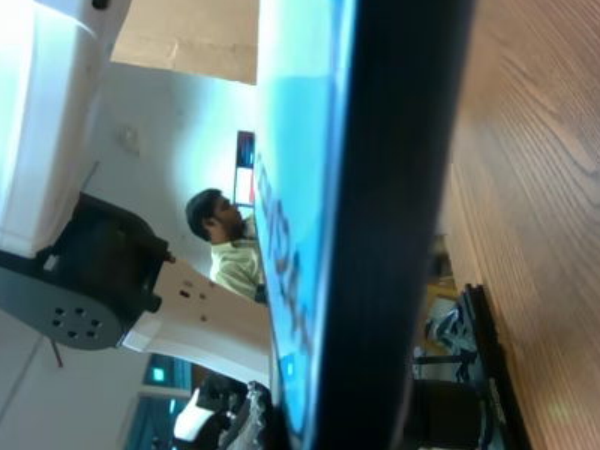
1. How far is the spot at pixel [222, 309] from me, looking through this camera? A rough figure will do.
It's 0.37 m away.
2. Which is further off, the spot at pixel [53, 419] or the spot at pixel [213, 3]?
The spot at pixel [53, 419], I'd say.
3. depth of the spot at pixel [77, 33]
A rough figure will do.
It's 0.23 m away.
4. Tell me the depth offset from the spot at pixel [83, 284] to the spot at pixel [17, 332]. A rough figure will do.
3.00 m farther.
